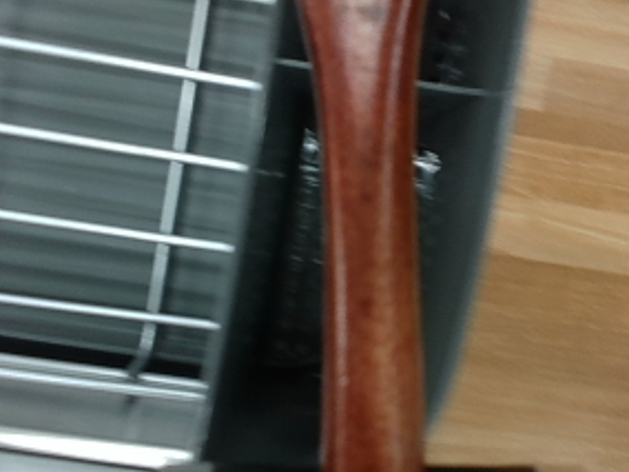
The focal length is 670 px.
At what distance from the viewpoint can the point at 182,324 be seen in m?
0.252

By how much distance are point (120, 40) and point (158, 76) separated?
1.9 cm

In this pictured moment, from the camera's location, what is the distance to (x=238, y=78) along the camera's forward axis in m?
0.256

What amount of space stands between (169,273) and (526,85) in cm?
17.5

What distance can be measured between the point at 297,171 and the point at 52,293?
108 mm

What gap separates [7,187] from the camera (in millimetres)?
262

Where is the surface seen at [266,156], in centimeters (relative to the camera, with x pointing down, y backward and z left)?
(-1.9, -16.2, 1.1)

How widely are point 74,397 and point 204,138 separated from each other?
104 millimetres

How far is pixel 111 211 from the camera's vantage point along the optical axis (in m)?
0.264

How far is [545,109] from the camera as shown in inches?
11.91

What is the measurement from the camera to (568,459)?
1.046 ft

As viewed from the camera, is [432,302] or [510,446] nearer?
[432,302]

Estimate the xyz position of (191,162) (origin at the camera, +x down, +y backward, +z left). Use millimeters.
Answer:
(-27, -248, 45)

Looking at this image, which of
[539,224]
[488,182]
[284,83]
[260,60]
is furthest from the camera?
[539,224]

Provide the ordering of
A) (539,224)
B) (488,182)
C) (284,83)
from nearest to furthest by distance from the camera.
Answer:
(488,182) → (284,83) → (539,224)

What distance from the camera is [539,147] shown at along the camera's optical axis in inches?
11.96

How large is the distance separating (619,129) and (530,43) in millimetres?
56

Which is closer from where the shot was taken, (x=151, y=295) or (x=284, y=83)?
(x=284, y=83)

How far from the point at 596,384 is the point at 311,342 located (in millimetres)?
149

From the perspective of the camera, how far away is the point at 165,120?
10.27 inches

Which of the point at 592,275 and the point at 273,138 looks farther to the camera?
the point at 592,275

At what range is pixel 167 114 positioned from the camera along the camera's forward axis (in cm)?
26.1

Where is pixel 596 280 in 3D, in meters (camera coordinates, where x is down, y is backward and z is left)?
(0.020, -0.311, -0.129)
